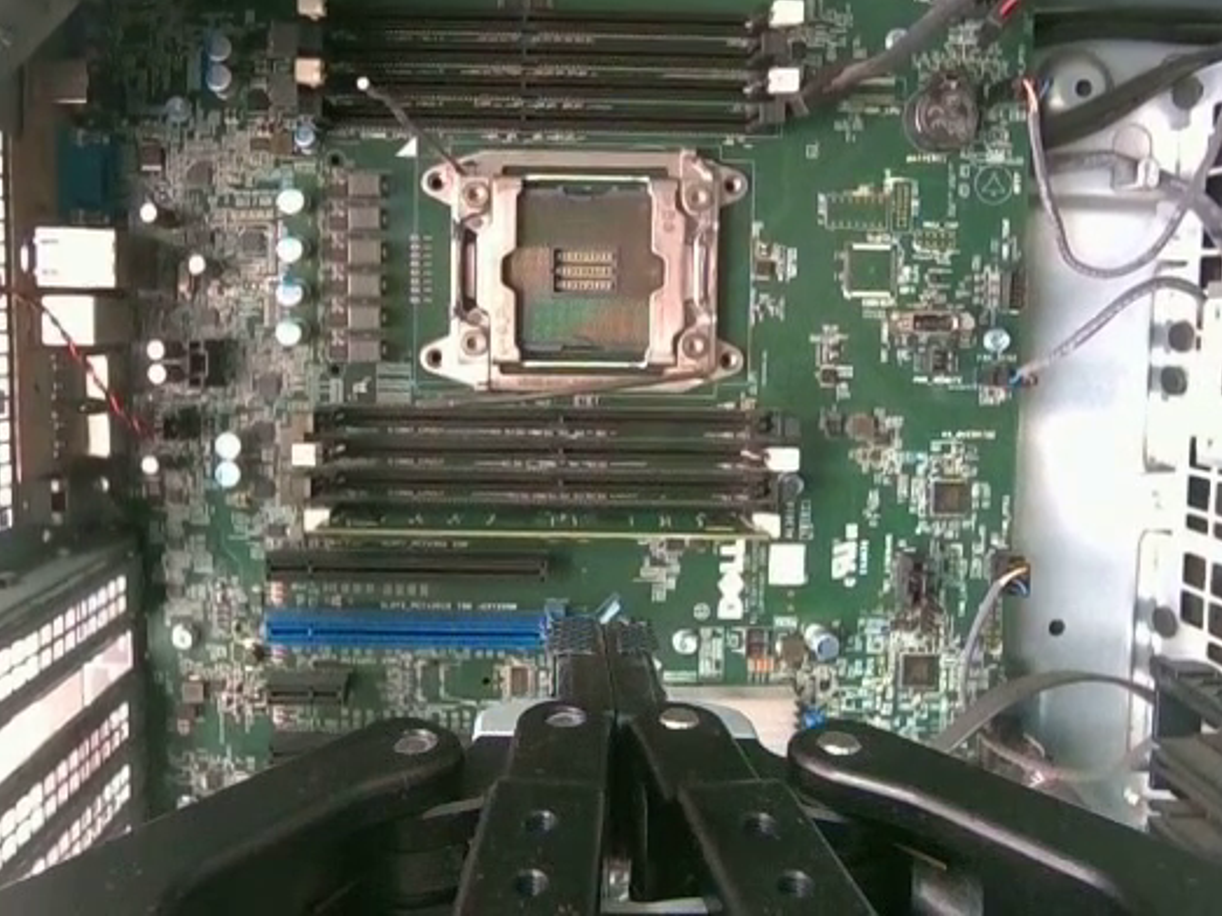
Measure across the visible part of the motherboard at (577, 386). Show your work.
Real size: about 27.8 cm
Edges: (143, 391), (1007, 382)
Size in the image = sqrt((1007 - 143)^2 + (391 - 382)^2) = 864 px
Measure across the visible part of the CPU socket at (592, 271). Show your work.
Real size: about 8.3 cm
Edges: (452, 271), (716, 271)
Size in the image = 716 - 452 = 264 px
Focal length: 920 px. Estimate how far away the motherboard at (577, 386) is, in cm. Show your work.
Depth = focal length * real size / size in the image = 920 * 27.8 / 864 = 29.6 cm
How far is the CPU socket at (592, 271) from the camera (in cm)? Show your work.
Depth = focal length * real size / size in the image = 920 * 8.3 / 264 = 28.9 cm
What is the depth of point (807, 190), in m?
0.296
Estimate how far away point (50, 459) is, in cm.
27.7
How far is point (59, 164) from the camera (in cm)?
28.1
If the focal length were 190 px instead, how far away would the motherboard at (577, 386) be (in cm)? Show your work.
Depth = focal length * real size / size in the image = 190 * 27.8 / 864 = 6.1 cm
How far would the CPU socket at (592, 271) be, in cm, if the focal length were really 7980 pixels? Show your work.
Depth = focal length * real size / size in the image = 7980 * 8.3 / 264 = 250.9 cm
